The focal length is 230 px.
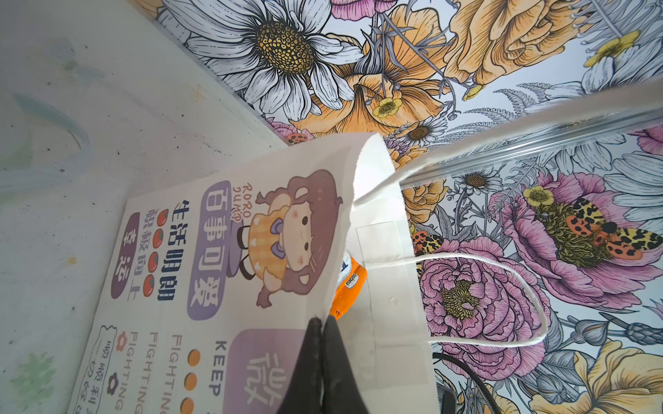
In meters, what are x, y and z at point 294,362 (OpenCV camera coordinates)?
(-0.013, 0.068, 0.104)

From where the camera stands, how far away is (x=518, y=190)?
670mm

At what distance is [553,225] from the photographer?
2.008 feet

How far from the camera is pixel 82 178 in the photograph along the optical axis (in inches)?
9.00

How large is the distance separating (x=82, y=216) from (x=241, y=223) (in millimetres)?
190

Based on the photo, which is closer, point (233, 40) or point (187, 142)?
point (187, 142)

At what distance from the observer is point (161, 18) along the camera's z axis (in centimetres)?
35.3

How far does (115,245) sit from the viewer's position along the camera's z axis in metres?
0.234

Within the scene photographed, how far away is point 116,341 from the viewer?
0.185 metres

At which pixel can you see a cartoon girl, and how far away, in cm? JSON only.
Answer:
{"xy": [298, 233], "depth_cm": 12.6}

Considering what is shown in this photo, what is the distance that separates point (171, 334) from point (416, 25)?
490 mm

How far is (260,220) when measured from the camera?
14.4cm

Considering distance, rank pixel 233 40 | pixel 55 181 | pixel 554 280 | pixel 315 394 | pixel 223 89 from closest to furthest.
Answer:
pixel 315 394 → pixel 55 181 → pixel 233 40 → pixel 223 89 → pixel 554 280

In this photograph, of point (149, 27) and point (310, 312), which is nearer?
point (310, 312)

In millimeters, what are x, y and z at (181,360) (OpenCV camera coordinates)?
(-86, 92, 143)

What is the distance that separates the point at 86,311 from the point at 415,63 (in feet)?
1.853

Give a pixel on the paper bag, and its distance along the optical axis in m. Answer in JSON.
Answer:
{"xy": [180, 323], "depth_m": 0.153}

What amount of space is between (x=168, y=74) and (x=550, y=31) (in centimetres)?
63.2

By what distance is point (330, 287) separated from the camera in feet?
0.342
